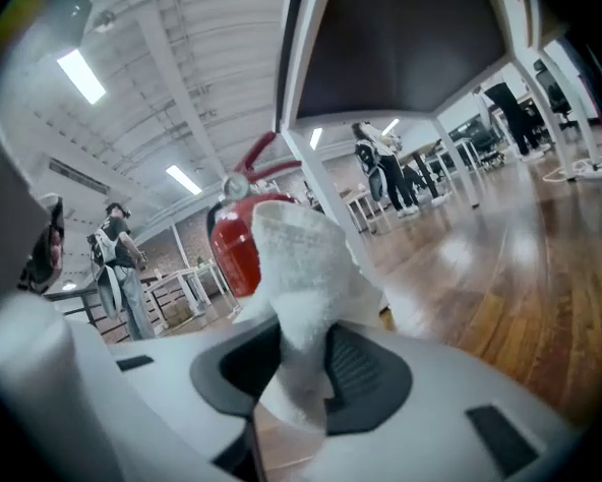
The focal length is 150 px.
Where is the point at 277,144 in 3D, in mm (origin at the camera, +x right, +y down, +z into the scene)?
(-593, -2355, 3377)

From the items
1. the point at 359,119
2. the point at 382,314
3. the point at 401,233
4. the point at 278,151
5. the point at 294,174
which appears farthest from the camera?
the point at 294,174

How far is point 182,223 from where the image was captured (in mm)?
3745

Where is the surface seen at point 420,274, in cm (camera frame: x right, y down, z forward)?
(48.1, 13.5, 51.9)

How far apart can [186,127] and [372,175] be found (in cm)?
314.8

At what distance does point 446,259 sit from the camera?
19.05 inches

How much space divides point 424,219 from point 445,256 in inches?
35.60

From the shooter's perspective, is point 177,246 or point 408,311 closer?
point 408,311

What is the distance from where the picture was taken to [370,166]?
1.79 meters

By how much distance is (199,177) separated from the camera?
3.42 metres

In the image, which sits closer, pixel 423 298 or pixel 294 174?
pixel 423 298

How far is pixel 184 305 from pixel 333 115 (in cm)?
324.2

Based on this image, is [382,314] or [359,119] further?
[359,119]

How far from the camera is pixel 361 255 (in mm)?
425

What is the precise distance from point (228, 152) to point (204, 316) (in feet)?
11.43

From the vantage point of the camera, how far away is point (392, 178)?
5.534 feet

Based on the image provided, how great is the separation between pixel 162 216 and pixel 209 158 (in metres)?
2.29

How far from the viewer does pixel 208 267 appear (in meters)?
3.18

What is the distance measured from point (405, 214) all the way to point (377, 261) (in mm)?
1371

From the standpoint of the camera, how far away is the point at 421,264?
22.55 inches

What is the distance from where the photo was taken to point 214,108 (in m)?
1.89

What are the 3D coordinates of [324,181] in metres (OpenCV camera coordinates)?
(0.071, -0.177, 0.435)

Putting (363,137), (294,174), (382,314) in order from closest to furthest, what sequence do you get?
(382,314)
(363,137)
(294,174)
